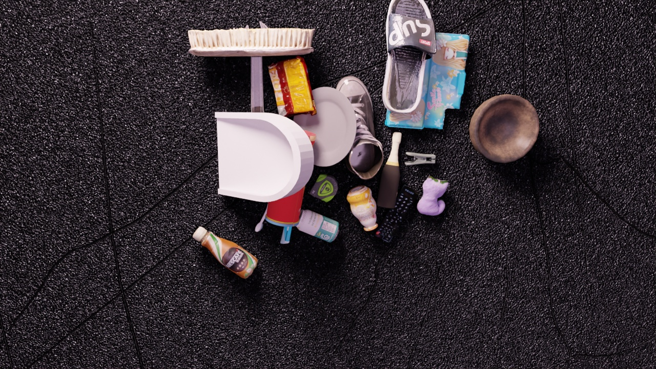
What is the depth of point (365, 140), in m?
1.029
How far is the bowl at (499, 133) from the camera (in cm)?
113.7
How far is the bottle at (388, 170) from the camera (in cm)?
114.8
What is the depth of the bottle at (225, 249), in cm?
114.3
